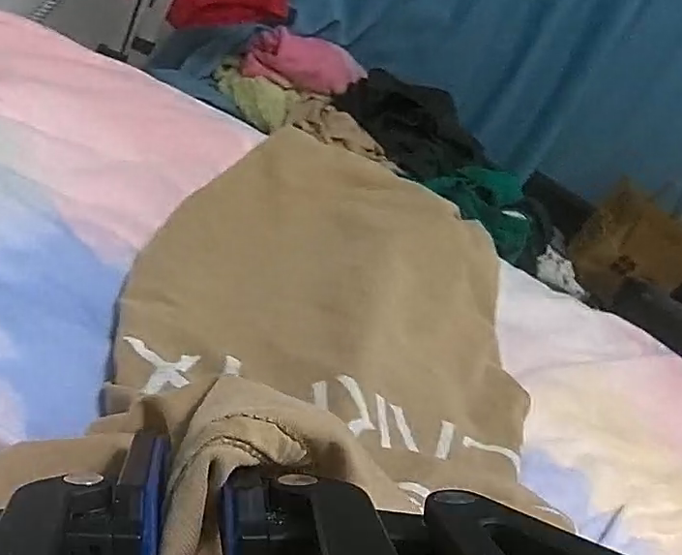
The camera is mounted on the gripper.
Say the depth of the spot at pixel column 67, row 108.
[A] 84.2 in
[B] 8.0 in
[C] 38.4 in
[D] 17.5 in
D
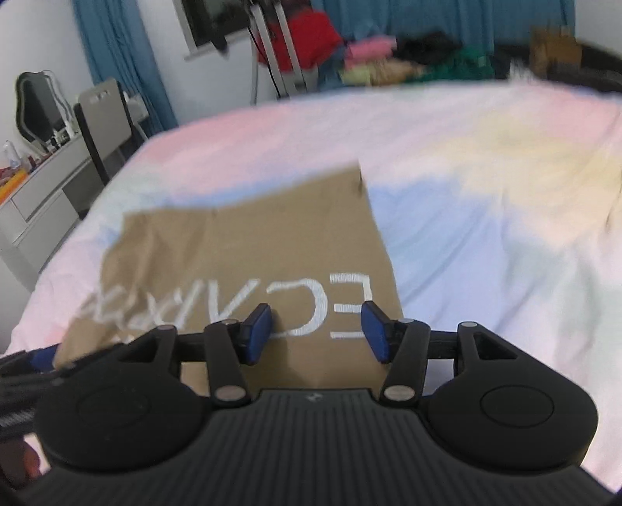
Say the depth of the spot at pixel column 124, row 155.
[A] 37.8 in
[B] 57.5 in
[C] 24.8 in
B
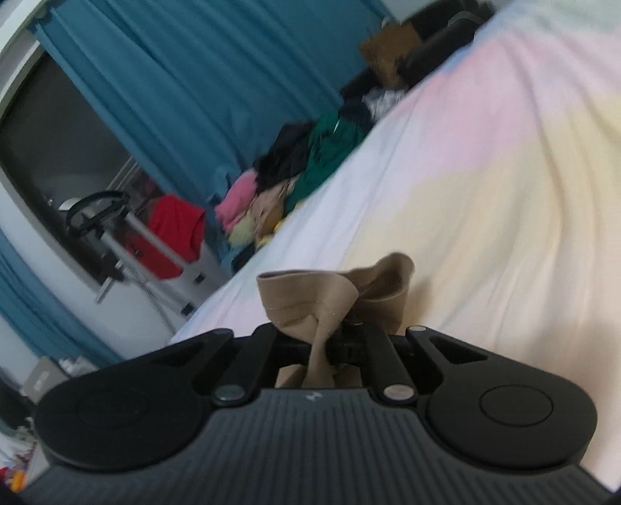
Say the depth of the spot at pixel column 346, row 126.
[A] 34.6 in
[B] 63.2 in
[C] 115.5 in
A
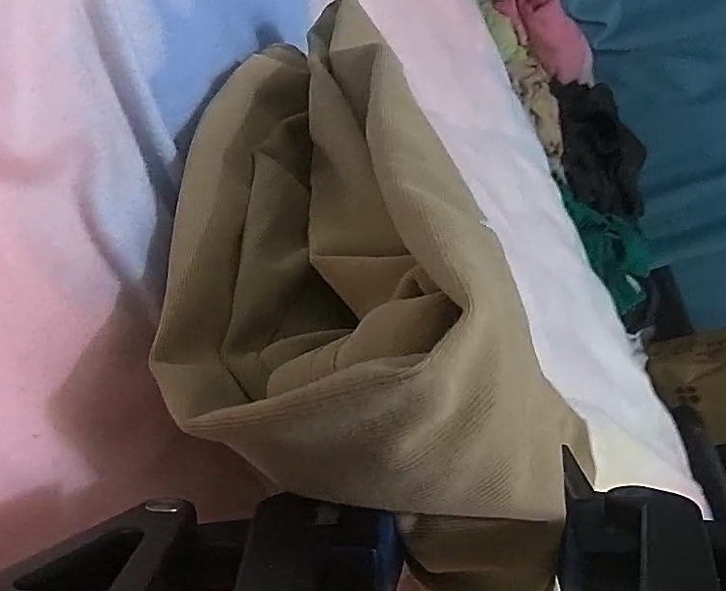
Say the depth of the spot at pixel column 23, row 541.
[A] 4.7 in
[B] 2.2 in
A
